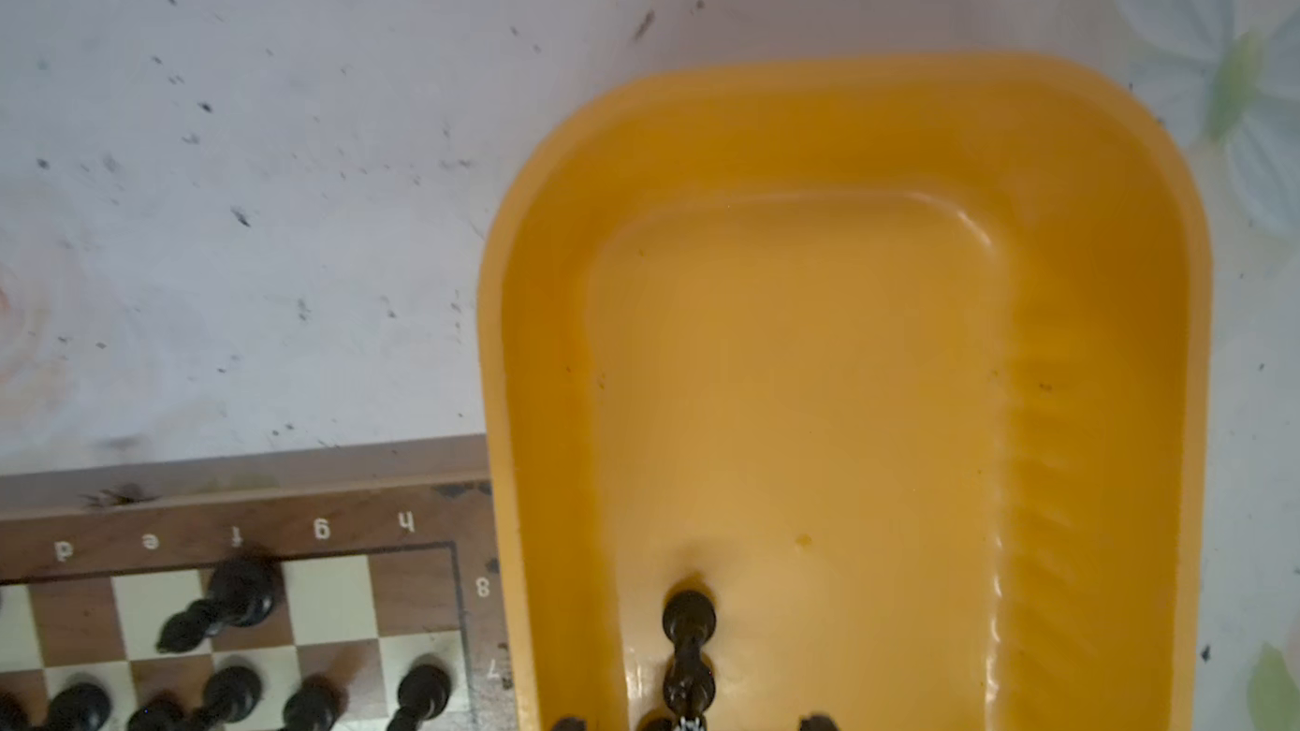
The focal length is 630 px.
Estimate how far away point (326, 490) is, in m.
0.193
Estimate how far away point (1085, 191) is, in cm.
15.6
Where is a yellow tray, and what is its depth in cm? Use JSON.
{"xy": [1094, 383], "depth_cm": 17.2}
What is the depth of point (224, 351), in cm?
19.7
